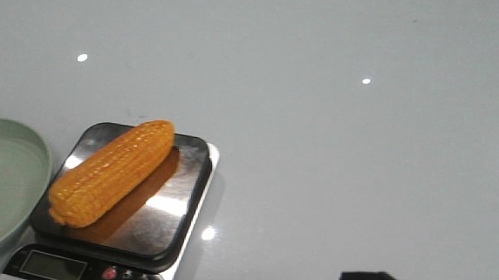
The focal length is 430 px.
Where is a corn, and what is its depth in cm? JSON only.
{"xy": [91, 187], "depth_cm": 35.1}
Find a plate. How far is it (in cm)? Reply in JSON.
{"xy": [3, 165], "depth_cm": 46.7}
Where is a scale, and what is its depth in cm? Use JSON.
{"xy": [138, 241], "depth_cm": 36.3}
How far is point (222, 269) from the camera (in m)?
0.382
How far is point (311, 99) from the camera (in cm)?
51.5
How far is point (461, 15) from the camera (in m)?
0.604
